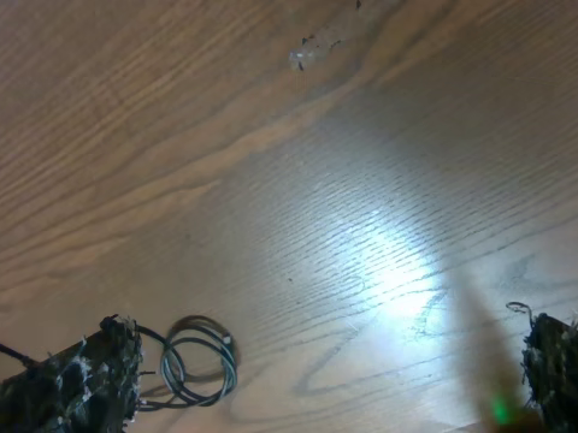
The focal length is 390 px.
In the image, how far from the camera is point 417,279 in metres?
0.328

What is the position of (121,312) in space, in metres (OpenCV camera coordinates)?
(-0.164, 0.094, 0.398)

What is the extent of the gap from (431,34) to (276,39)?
10.5cm

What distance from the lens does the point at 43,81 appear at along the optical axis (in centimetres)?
31.2

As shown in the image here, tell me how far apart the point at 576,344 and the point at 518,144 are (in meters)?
0.240

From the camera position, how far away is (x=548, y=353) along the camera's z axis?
80mm

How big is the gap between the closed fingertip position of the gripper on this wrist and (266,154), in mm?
228

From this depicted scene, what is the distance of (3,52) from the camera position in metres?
0.308

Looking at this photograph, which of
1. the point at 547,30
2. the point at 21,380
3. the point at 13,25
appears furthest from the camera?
the point at 13,25

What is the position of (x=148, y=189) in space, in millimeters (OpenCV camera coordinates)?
(-116, -23, 336)

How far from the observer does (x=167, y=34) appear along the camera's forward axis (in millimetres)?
282

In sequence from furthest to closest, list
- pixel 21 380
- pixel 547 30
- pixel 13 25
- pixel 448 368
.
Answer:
1. pixel 448 368
2. pixel 13 25
3. pixel 547 30
4. pixel 21 380

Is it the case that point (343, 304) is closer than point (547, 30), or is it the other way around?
point (547, 30)

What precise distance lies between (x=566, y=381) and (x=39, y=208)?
400mm

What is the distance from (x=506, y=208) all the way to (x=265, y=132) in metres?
0.195

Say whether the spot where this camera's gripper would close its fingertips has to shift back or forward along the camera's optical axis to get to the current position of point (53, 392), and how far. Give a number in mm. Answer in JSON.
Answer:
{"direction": "back", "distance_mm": 21}

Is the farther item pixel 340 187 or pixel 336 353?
pixel 336 353

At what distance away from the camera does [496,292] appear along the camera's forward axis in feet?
1.052

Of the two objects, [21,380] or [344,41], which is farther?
[344,41]

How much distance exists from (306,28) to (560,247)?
258 millimetres

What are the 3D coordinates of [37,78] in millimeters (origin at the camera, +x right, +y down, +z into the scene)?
(-190, -105, 312)

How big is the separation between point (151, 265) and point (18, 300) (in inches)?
6.16

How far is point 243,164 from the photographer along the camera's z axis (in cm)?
31.2

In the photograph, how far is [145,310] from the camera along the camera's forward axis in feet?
1.287

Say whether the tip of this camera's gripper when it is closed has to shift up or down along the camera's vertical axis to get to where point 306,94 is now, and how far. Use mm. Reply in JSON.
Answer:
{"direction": "up", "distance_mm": 123}

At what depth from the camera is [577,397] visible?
7.3 cm

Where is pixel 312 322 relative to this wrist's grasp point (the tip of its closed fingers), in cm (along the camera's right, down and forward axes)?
(1.4, 6.5, 27.1)
